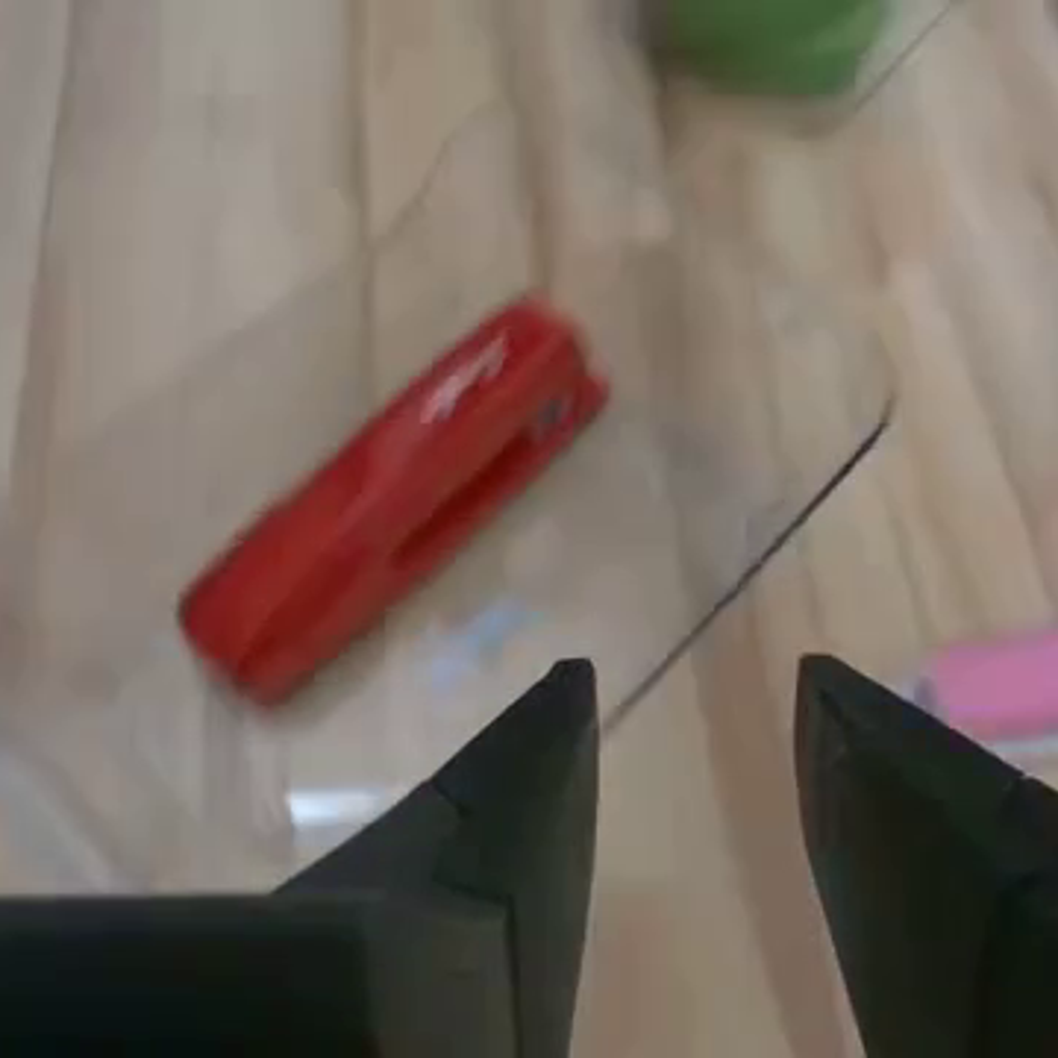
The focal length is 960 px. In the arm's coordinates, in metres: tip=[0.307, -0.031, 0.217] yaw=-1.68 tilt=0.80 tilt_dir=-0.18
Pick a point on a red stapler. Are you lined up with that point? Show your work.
Red stapler: at (465, 436)
Spot straight below the gripper: (593, 882)
Gap right in the picture ≈ -0.048 m
Gap up in the picture ≈ 0.134 m
Picture right, in the arm's axes = (cos(yaw), sin(yaw)) = (cos(-1.68), sin(-1.68)) = (-0.109, -0.994)
Picture up, in the arm's axes = (-sin(yaw), cos(yaw)) = (0.994, -0.109)
Move = gap right * picture right + gap up * picture up = -0.048 * (-0.109, -0.994) + 0.134 * (0.994, -0.109) = (0.138, 0.033) m
Target = tip + move = (0.307, -0.031) + (0.138, 0.033) = (0.445, 0.002) m
Length of the move = sqrt(0.138^2 + 0.033^2) = 0.142 m
Lined up (within 0.02 m)? 0.142 >= 0.02, so no
